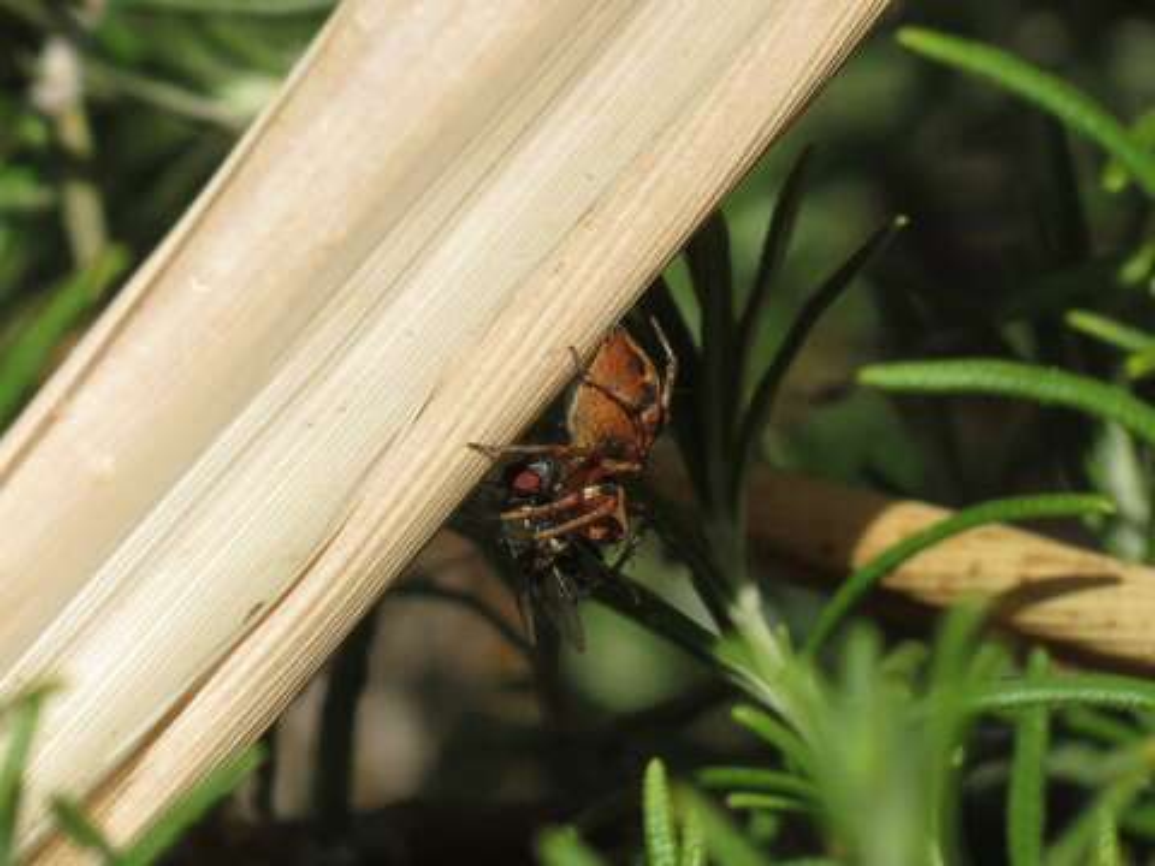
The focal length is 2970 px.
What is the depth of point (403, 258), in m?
0.12
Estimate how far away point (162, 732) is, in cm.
12.3
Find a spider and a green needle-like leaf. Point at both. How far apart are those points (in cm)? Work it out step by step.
Spider: at (583, 479), depth: about 15.0 cm
Green needle-like leaf: at (942, 535), depth: about 14.5 cm
Offset in the image plane: about 1.8 cm
Depth offset = 15.0 - 14.5 = 0.5 cm
Straight-line distance = sqrt(offset in the image plane^2 + depth offset^2) = sqrt(1.8^2 + 0.5^2) = 1.9 cm
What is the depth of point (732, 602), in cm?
15.0
